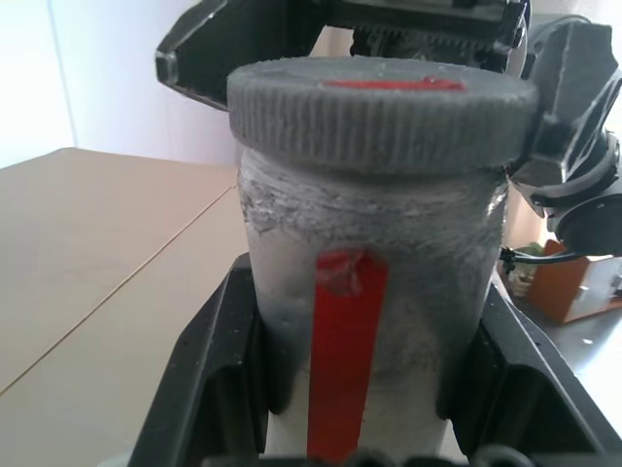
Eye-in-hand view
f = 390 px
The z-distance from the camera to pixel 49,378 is 0.264 metres.
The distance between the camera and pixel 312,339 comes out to 0.059 metres.
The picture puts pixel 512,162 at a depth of 0.062 metres.
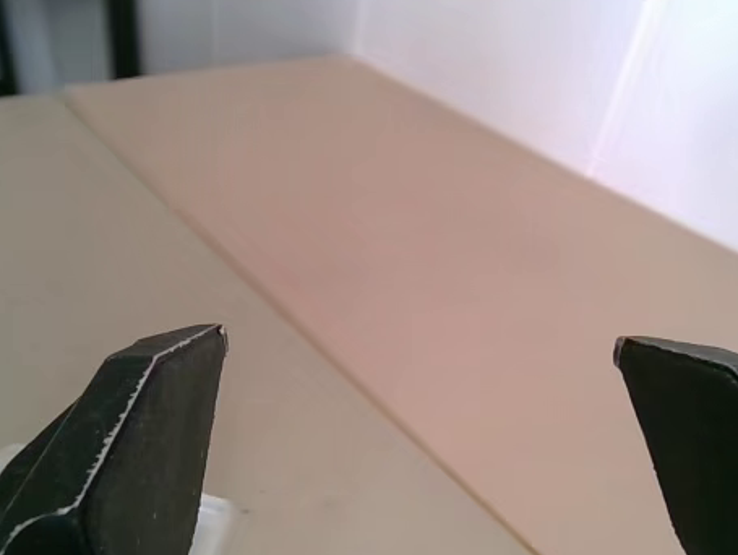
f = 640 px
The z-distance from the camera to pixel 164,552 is 0.074 metres.
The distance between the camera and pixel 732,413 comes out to 0.075 metres.
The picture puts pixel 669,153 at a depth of 0.633 metres.
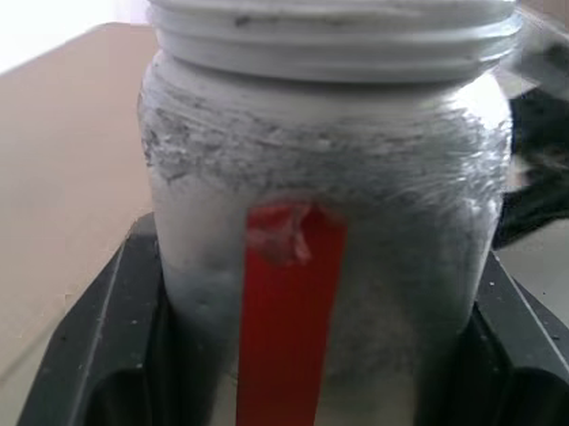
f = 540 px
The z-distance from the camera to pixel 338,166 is 0.055 metres.
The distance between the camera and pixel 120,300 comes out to 0.065 metres.
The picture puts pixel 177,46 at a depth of 0.056 metres.
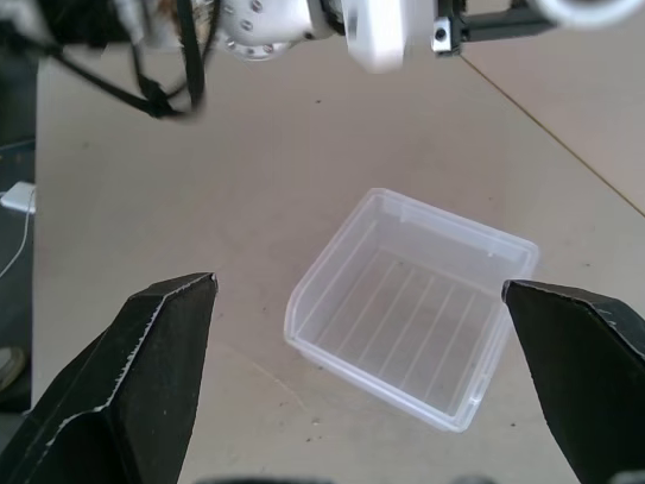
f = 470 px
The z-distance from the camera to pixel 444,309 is 0.284 metres.
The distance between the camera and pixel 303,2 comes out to 0.179 metres.
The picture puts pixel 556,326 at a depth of 0.084 metres.
